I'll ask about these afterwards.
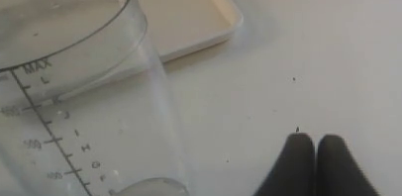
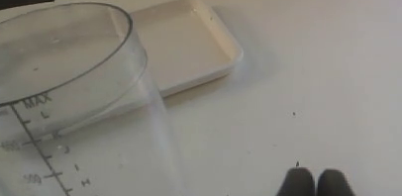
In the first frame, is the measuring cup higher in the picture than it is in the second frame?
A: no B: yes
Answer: B
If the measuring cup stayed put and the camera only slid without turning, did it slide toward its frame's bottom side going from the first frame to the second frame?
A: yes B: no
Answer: B
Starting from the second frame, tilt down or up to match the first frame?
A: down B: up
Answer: A
